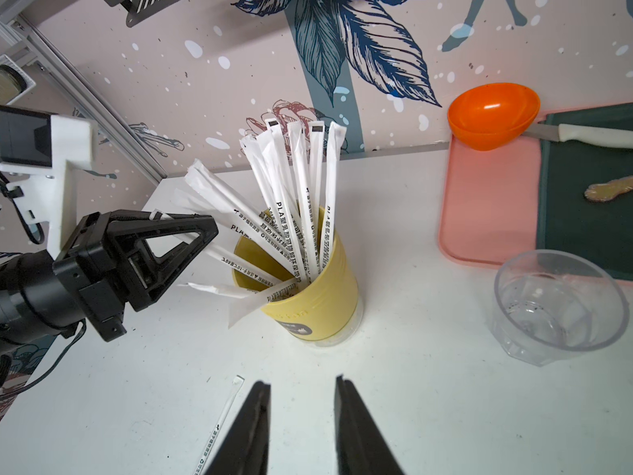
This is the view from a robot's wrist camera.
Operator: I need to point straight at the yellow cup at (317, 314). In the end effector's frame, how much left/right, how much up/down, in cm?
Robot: 1.7 centimeters right, 9.7 centimeters down
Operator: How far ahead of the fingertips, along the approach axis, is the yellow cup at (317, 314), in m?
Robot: 0.149 meters
